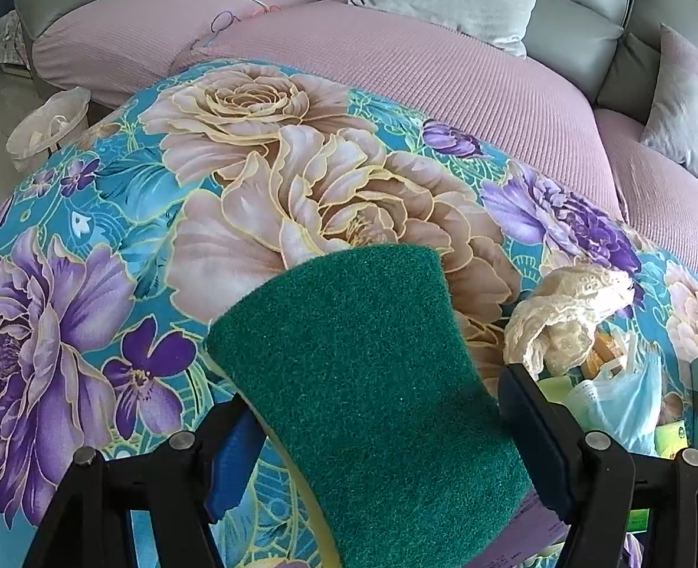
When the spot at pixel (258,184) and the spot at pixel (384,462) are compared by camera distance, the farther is the spot at pixel (258,184).
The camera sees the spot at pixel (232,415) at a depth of eighty-eight millimetres.
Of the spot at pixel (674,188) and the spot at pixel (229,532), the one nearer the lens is the spot at pixel (229,532).
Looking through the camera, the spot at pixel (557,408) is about seventy-eight millimetres away.
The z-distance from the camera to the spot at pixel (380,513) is seventy-nine millimetres.
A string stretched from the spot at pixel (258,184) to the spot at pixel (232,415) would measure two hundred nineteen millimetres.
